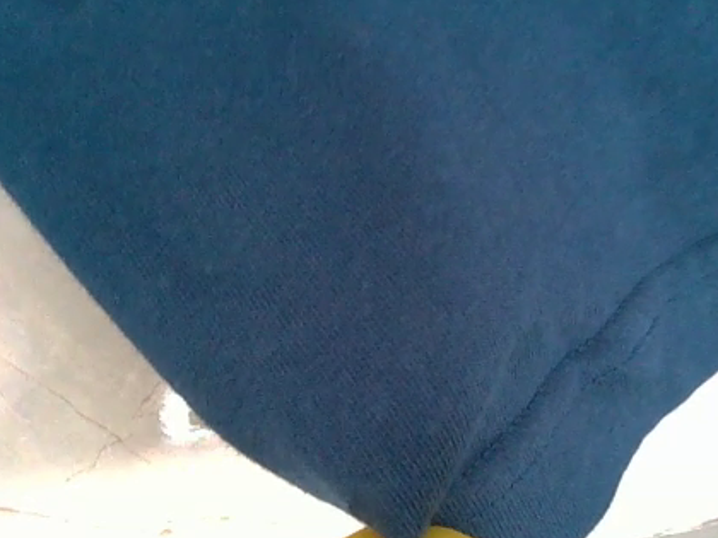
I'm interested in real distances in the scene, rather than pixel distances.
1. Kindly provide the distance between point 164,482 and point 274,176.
Roughly 6.2 cm
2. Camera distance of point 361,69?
Roughly 11.3 cm
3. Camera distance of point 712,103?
Roughly 12.2 cm
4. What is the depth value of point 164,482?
Roughly 12.8 cm
